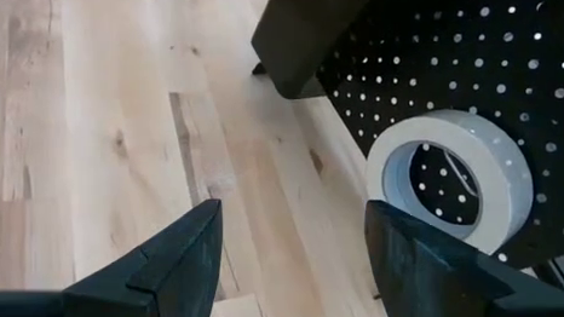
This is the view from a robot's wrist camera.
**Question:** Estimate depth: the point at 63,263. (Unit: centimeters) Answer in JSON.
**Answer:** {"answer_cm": 25.8}

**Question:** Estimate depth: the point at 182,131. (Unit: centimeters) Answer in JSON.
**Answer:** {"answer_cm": 35.2}

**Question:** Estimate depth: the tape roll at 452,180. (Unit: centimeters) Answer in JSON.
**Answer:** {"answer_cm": 32.0}

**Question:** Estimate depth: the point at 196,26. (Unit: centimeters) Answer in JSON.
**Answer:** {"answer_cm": 43.3}

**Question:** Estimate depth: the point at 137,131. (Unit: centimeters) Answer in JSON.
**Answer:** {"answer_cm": 33.3}

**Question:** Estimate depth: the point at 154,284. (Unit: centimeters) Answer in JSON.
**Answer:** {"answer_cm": 6.0}

